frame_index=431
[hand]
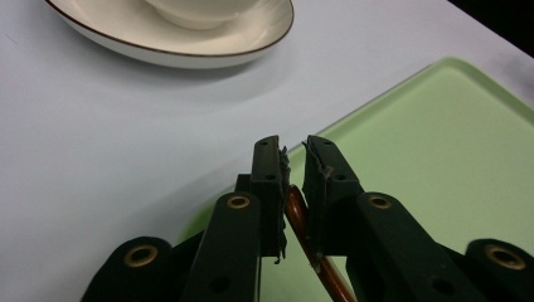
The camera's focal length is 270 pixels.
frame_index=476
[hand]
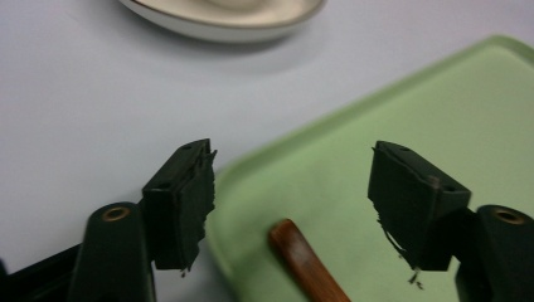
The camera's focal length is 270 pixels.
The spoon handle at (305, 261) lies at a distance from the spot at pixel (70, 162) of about 12.5 cm.
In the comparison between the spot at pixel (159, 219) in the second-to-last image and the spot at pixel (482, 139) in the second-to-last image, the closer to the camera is the spot at pixel (159, 219) in the second-to-last image.
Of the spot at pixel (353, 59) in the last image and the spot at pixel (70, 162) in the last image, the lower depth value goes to the spot at pixel (70, 162) in the last image.
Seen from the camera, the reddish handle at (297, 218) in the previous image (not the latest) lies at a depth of 9.2 cm.
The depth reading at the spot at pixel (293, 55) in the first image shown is 24.8 cm.
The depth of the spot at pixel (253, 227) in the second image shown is 13.2 cm.
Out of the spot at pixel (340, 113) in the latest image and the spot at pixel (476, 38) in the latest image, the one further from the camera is the spot at pixel (476, 38) in the latest image.
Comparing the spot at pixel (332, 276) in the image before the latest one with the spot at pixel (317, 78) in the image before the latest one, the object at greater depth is the spot at pixel (317, 78) in the image before the latest one.
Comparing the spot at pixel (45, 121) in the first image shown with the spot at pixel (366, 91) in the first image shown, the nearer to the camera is the spot at pixel (45, 121) in the first image shown.
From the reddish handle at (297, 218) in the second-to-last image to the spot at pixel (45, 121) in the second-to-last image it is 14.6 cm.
